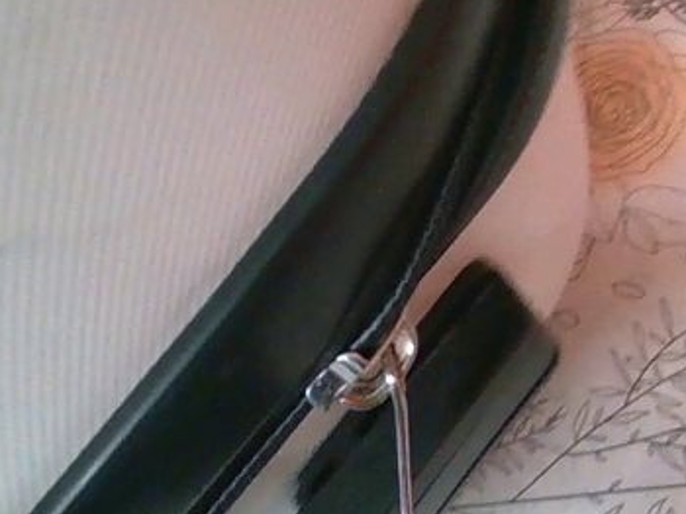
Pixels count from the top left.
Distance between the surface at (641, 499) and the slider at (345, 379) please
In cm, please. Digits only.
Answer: 9.8
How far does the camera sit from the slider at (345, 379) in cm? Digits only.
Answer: 9.3
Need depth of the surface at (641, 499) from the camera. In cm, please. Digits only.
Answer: 15.7
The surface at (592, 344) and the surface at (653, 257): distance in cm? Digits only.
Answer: 2.4
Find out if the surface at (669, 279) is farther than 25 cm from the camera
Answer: no
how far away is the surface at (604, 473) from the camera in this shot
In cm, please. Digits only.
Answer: 16.2
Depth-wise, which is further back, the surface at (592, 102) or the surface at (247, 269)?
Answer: surface at (592, 102)
